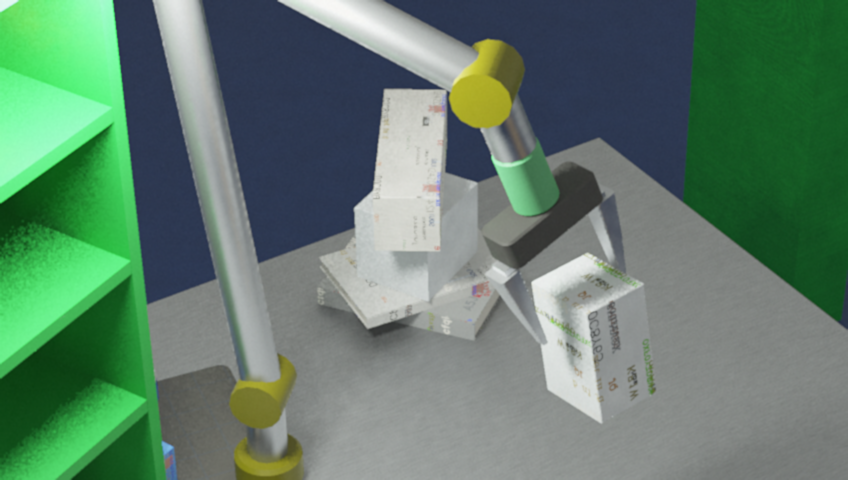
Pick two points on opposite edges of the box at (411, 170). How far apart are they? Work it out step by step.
Physical size ~ 7.2 cm
Endpoints: (376, 168), (444, 172)
Size in the image = sqrt((444 - 376)**2 + (172 - 168)**2) = 68 px
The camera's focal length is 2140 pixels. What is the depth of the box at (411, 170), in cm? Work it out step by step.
Depth = focal length * physical size / size in the image = 2140 * 7.2 / 68 = 226.6 cm
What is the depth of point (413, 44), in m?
1.753
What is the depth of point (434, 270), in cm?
229.6
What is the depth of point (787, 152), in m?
3.237
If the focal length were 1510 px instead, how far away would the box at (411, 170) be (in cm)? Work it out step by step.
Depth = focal length * physical size / size in the image = 1510 * 7.2 / 68 = 159.9 cm
